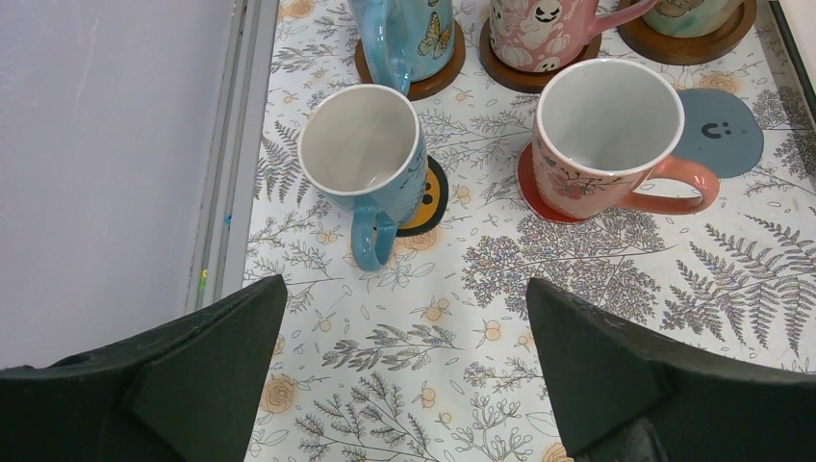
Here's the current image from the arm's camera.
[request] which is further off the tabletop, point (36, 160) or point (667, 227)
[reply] Point (36, 160)
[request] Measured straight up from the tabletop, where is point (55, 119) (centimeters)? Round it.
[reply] 12 cm
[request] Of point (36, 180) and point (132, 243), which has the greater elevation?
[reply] Point (36, 180)
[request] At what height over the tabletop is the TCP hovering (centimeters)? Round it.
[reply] 18 cm
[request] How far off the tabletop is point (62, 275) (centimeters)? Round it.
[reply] 8 cm
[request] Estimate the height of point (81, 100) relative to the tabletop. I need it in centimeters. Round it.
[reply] 11 cm
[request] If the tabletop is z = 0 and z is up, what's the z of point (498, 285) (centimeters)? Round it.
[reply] 0 cm
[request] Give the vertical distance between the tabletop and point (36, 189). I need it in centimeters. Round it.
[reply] 12 cm
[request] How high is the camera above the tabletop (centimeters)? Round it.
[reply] 33 cm
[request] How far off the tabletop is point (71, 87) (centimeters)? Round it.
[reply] 12 cm
